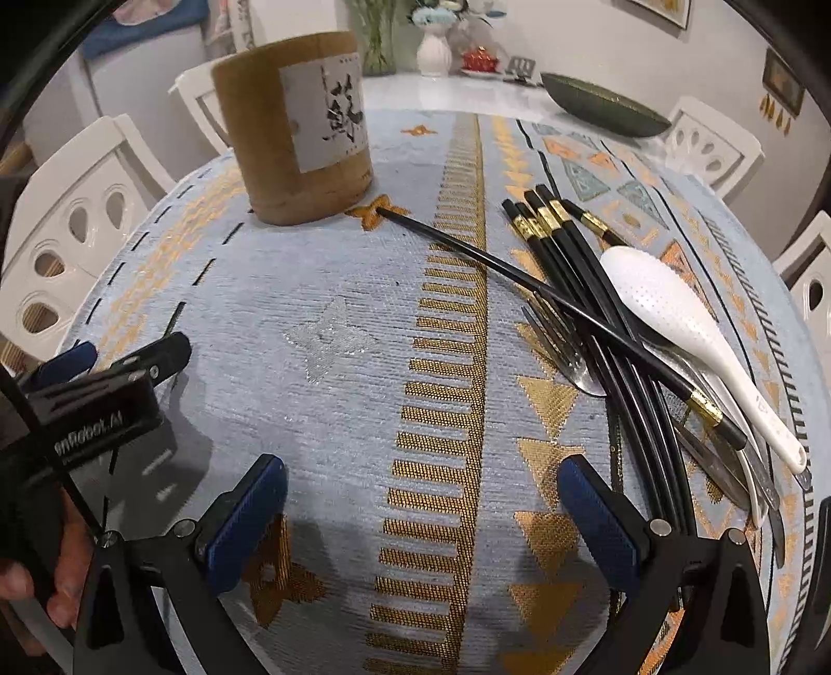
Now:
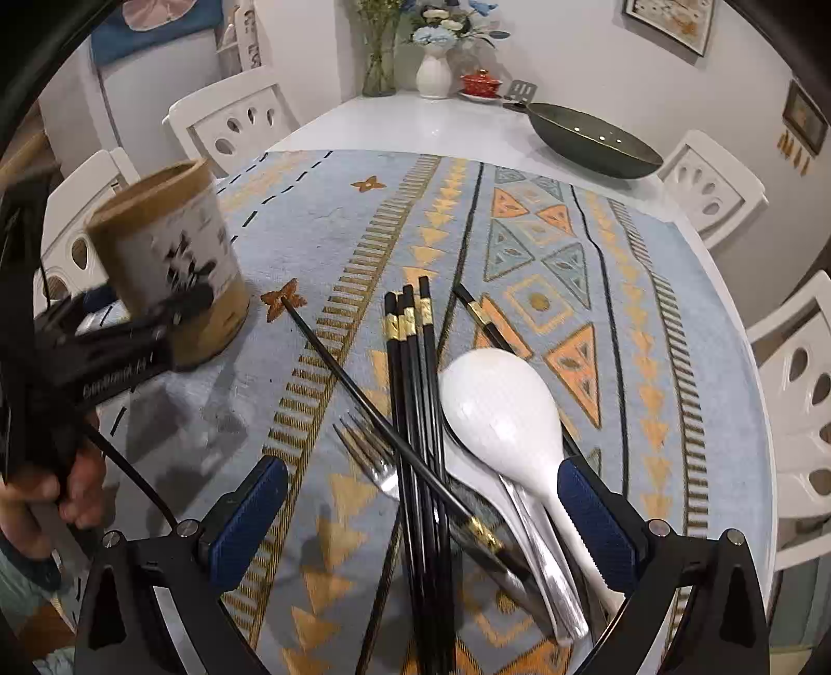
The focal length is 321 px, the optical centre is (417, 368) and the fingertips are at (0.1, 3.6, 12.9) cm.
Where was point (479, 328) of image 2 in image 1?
[599, 235]
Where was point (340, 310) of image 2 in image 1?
[456, 216]
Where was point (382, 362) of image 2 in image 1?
[529, 259]
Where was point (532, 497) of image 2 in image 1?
[714, 375]
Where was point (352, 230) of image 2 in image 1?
[428, 159]
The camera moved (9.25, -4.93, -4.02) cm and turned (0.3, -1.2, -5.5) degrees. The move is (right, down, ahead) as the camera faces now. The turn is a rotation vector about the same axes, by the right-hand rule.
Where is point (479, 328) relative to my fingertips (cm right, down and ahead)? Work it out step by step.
In image 1: (599, 235)
Lens distortion: too large to triangulate
Depth ~ 21.8 cm
Right of the camera = (x - centre x) * depth / focal length = (479 - 417) * 21.8 / 321 = 4.2 cm
Down from the camera = (y - centre y) * depth / focal length = (328 - 368) * 21.8 / 321 = -2.7 cm
From the fingertips = (right, down, depth) - fingertips = (4.2, -2.7, 21.8) - (0.1, 3.6, 12.9) = (4.1, -6.3, 8.9) cm
Would closing now pinch that exact spot? no
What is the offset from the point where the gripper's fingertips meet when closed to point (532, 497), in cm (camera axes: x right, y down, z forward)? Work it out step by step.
In image 1: (714, 375)
Lens distortion: too large to triangulate
Depth ~ 15.0 cm
Right of the camera ~ 6.0 cm
Down from the camera ~ 6.7 cm
From the fingertips = (right, down, depth) - fingertips = (6.0, 6.7, 15.0) - (0.1, 3.6, 12.9) = (5.9, 3.1, 2.1) cm
Would closing now pinch that exact spot? no
